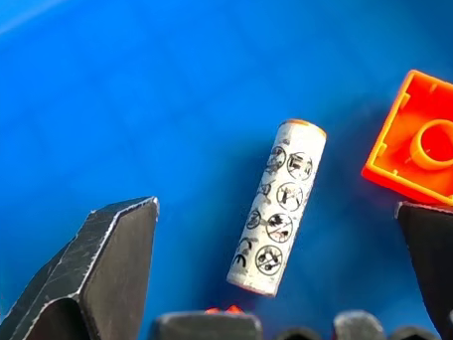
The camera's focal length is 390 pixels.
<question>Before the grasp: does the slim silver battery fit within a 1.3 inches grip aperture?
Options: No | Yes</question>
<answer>Yes</answer>
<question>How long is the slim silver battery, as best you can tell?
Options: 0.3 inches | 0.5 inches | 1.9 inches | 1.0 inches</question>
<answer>1.9 inches</answer>
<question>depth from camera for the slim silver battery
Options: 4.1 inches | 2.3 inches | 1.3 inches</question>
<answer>4.1 inches</answer>
